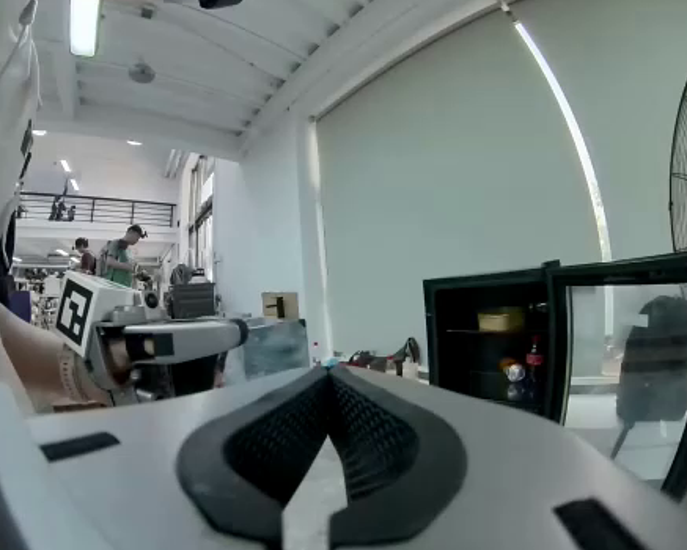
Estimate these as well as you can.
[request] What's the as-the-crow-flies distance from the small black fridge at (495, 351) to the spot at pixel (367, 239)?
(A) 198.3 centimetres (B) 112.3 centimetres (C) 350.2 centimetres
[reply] (B)
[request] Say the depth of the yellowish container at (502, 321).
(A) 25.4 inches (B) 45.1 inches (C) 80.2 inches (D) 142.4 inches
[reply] (A)
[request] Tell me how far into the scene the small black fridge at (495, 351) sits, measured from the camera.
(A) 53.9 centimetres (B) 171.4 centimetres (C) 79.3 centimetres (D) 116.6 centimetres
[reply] (C)
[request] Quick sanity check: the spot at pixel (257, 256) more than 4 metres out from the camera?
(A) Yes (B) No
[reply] (B)
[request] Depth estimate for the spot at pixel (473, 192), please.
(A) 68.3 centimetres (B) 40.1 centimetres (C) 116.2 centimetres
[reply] (C)
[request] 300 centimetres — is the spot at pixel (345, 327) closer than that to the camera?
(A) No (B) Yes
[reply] (B)
